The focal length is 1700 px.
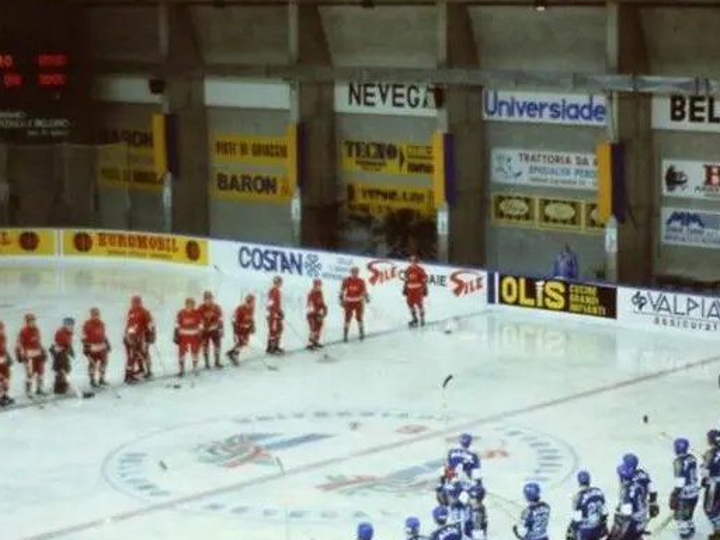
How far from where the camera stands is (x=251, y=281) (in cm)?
3991

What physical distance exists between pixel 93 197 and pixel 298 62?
8242 millimetres

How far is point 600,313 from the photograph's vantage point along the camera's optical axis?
110ft

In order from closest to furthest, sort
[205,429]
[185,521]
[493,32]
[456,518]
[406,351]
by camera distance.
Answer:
[456,518]
[185,521]
[205,429]
[406,351]
[493,32]

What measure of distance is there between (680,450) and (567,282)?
54.2 ft

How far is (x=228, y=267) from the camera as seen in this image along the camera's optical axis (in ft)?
135

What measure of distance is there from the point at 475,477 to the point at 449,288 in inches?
725

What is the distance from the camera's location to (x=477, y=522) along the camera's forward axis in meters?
17.3

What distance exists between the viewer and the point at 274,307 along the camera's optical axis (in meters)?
30.4

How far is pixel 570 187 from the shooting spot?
4070cm

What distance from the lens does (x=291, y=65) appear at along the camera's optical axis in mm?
44063

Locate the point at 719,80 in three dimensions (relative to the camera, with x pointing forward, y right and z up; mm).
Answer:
(35331, 7488, 3949)

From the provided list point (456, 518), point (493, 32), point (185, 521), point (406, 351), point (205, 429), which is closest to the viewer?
point (456, 518)

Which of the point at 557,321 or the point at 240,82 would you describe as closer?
the point at 557,321

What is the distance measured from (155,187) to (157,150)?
2.68m

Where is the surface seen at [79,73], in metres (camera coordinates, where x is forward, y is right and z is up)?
(44.00, -7.25, 5.08)

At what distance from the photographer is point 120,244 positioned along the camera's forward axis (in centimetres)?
4320

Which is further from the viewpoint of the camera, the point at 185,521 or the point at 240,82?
the point at 240,82

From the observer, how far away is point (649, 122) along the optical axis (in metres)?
38.6

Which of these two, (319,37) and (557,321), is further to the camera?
(319,37)

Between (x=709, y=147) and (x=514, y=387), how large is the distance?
1236cm

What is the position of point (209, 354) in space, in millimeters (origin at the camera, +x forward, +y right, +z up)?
(30748, -2715, -1523)

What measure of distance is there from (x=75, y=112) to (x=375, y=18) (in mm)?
8109
